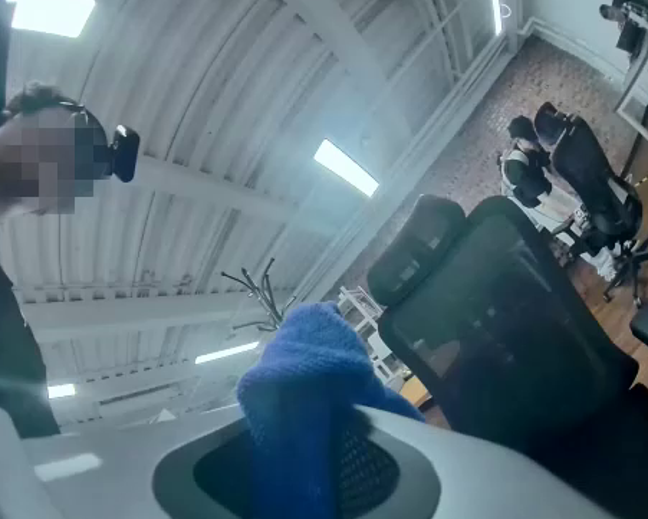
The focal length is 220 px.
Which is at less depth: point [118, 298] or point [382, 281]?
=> point [382, 281]
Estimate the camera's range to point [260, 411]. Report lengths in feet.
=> 0.2
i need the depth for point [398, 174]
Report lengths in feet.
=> 9.0
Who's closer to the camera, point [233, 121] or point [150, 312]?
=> point [233, 121]
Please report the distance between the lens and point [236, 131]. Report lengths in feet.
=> 5.4
